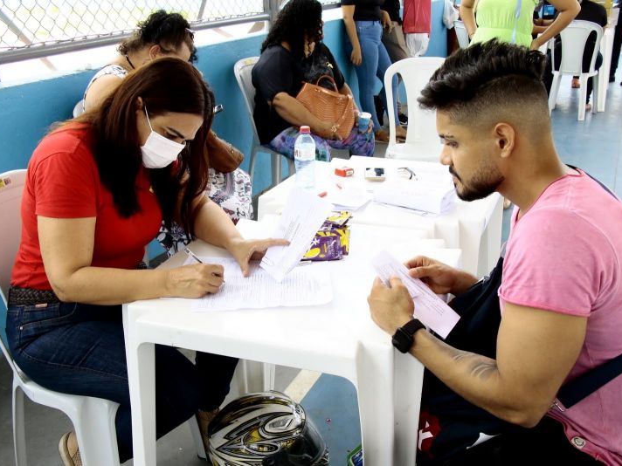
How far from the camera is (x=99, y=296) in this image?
1.46m

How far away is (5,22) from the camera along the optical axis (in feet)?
8.03

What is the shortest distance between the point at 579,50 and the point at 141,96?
5.76 metres

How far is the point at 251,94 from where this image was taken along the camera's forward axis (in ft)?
12.2

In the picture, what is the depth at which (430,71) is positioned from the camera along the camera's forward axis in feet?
12.2

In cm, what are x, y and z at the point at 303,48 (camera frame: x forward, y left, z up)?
(363, 4, 108)

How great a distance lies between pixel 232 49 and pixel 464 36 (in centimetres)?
466

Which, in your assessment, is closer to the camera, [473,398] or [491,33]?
[473,398]

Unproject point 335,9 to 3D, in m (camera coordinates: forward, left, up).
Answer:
(5.64, -0.22, 2.04)

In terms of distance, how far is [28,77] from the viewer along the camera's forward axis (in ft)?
8.25

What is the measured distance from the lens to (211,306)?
1.39 meters

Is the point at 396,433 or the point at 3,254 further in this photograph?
the point at 3,254

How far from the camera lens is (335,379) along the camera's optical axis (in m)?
2.32

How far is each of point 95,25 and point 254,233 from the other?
1772 millimetres

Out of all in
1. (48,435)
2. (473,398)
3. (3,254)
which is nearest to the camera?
(473,398)

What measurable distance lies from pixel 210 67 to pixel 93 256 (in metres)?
2.28

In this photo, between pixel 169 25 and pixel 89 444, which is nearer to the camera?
pixel 89 444

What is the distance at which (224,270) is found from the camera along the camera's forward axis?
1547 millimetres

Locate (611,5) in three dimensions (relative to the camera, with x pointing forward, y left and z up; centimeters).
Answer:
(670, -322, 244)

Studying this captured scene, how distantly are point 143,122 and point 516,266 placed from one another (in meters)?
0.98

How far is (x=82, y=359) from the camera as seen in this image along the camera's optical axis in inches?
59.5

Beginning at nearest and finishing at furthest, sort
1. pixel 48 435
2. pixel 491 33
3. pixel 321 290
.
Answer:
pixel 321 290, pixel 48 435, pixel 491 33

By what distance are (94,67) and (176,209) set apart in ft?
4.41
